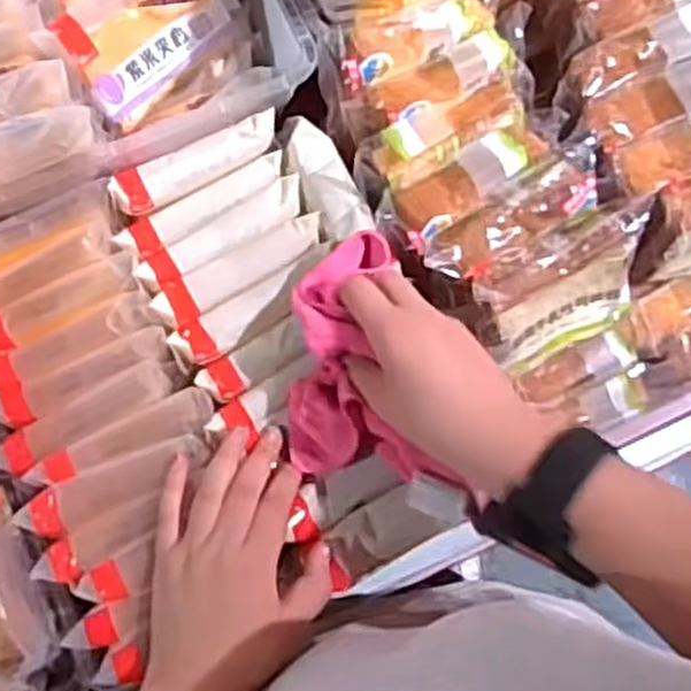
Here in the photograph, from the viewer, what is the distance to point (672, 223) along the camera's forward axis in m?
0.58

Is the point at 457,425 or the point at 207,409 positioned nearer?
the point at 457,425

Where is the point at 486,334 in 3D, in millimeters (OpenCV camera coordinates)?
(86, -11, 585)

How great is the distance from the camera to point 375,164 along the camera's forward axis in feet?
1.90

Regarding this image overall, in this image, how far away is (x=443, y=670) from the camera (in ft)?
1.36

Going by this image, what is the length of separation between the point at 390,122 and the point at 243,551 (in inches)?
11.16

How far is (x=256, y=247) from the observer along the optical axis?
0.60 metres

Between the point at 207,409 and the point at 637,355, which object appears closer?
the point at 207,409

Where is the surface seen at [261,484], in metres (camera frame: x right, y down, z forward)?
(-0.054, 0.082, 0.546)

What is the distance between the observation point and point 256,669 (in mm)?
518

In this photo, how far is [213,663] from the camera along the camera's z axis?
0.51 metres

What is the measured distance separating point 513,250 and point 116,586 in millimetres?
323

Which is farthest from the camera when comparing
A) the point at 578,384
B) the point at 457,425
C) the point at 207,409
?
the point at 578,384

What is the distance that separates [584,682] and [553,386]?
1.044 feet

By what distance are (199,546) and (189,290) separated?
166mm

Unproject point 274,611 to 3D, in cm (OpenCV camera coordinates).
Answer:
(-4.5, 14.9, 52.9)

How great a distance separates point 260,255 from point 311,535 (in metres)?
0.18

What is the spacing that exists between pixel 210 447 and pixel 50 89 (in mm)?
250

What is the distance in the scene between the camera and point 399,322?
50.8 centimetres

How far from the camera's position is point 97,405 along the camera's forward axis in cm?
56.8

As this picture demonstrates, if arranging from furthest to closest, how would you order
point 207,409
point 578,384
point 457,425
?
point 578,384
point 207,409
point 457,425

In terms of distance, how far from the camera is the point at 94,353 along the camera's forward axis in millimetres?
575
